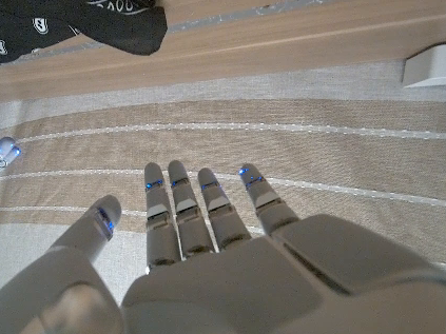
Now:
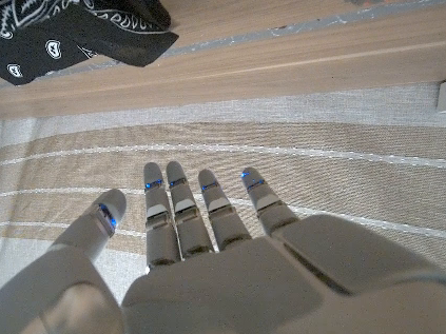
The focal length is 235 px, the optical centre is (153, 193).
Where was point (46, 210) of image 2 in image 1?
[38, 194]
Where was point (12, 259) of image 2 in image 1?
[5, 245]
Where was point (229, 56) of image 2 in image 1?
[217, 34]
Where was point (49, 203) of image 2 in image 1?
[40, 187]
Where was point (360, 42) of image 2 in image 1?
[334, 21]
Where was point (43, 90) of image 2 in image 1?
[31, 70]
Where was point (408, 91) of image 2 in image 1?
[378, 67]
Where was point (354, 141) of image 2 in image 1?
[331, 116]
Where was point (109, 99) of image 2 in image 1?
[99, 79]
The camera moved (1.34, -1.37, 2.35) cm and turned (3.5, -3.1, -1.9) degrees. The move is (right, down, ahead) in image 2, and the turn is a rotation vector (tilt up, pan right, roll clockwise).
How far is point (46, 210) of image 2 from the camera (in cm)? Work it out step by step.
In image 1: (38, 194)
Lens distortion: small
Without the rotation = (38, 194) rotated by (-3.5, 3.1, 1.9) degrees = (53, 205)
Disparity in x = 53 - 46 = 7 px, too small to triangulate
Depth ~ 79.8 cm
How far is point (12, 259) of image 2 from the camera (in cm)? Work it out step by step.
In image 1: (5, 245)
Lens distortion: small, but non-square pixels can throw off triangulation
Depth ~ 91.0 cm
